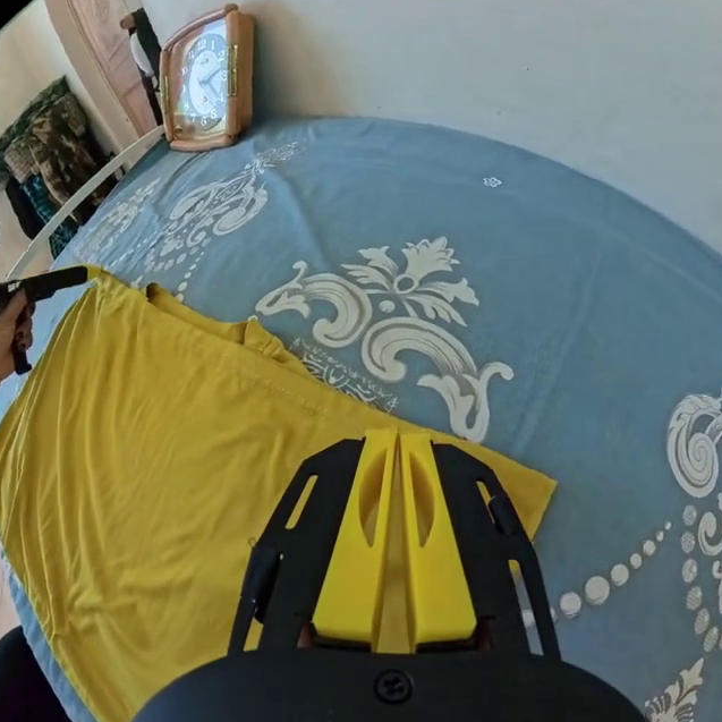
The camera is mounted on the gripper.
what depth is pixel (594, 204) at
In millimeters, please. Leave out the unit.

350

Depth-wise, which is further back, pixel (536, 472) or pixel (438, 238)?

pixel (438, 238)

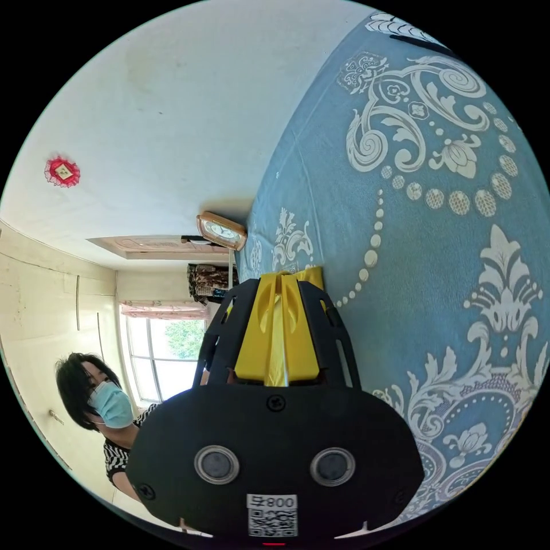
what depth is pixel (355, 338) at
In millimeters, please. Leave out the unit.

208

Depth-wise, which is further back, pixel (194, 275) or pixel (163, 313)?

pixel (163, 313)

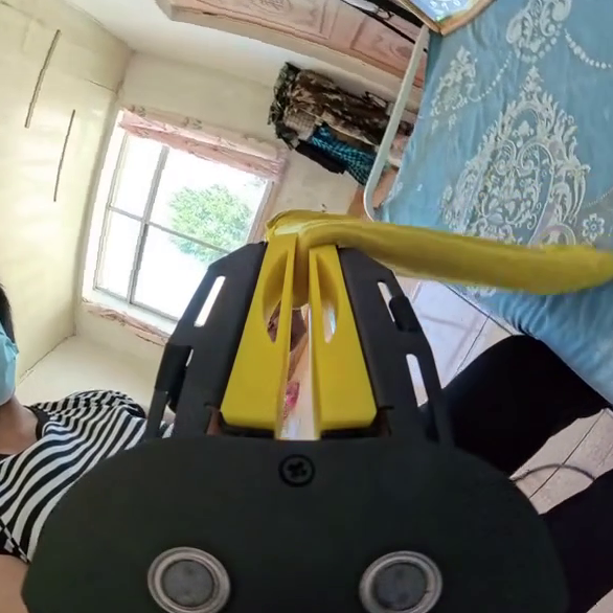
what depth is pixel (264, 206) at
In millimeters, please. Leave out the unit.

3555

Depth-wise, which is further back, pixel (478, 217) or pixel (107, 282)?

pixel (107, 282)

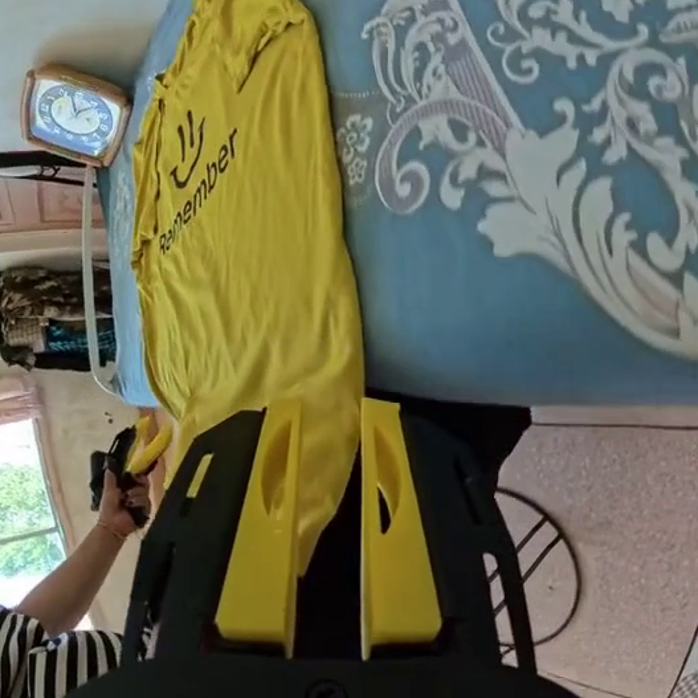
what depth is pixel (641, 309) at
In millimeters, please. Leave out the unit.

140

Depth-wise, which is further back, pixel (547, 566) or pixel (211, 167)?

pixel (547, 566)

